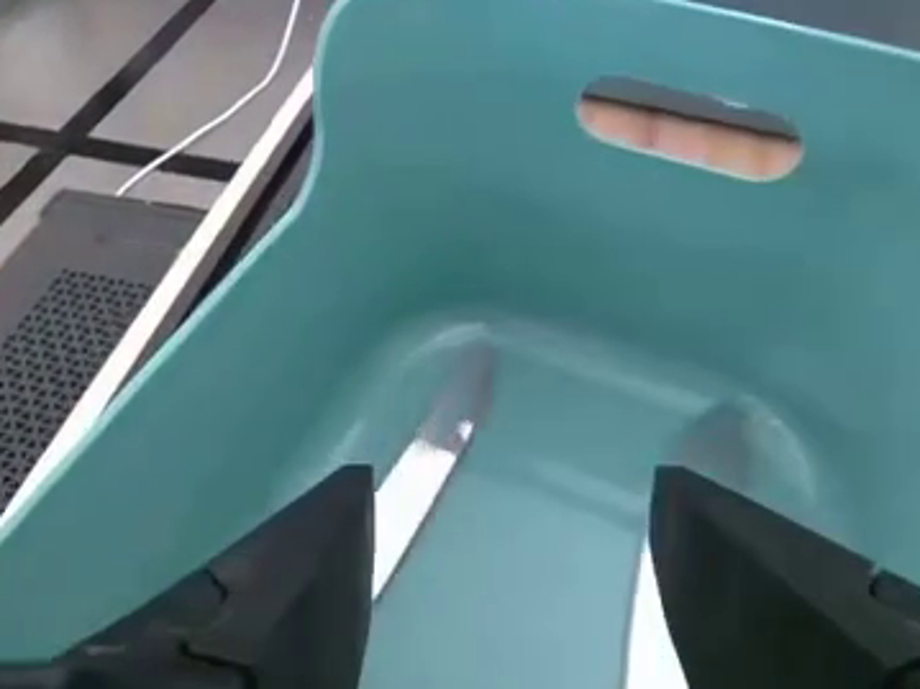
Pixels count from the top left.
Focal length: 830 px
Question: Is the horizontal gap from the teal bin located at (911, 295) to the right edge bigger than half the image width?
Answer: no

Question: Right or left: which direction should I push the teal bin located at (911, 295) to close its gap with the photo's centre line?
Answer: left

